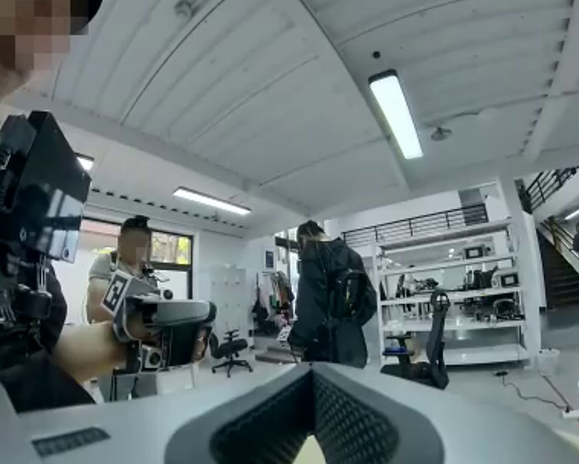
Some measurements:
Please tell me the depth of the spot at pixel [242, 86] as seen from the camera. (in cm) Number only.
174.0

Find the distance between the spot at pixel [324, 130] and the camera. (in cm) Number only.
231.9

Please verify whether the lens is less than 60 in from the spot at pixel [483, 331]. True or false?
false

